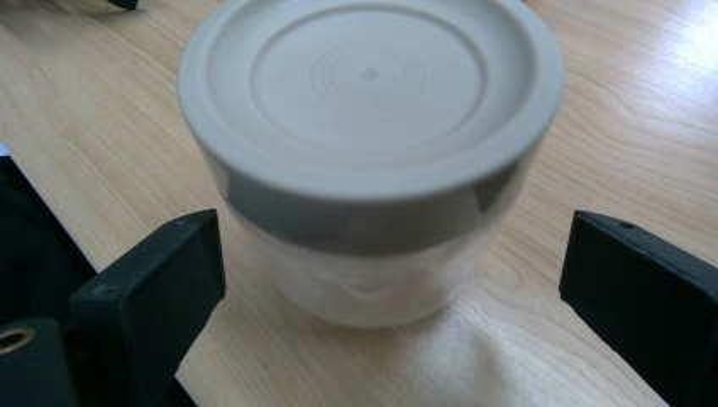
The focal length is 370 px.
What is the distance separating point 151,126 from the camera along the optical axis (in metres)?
0.190

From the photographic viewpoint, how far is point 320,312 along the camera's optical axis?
0.132m

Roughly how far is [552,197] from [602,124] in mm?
57

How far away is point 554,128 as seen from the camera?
0.181 meters

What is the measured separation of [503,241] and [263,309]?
9.7cm

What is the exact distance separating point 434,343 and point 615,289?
0.216 ft

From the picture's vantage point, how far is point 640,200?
156mm

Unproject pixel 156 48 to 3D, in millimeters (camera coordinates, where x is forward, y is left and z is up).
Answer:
(229, 126, 97)

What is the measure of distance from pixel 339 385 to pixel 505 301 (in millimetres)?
66

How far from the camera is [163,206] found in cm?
16.2

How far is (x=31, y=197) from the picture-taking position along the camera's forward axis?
0.576ft

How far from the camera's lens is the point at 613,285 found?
75mm

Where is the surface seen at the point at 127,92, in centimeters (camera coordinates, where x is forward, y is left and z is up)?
(20.6, 13.0, 6.2)

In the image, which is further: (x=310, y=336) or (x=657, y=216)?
(x=657, y=216)

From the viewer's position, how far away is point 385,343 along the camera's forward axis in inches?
5.03

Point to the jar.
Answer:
[368,153]

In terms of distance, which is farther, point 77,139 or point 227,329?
point 77,139

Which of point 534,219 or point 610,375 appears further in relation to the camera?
point 534,219
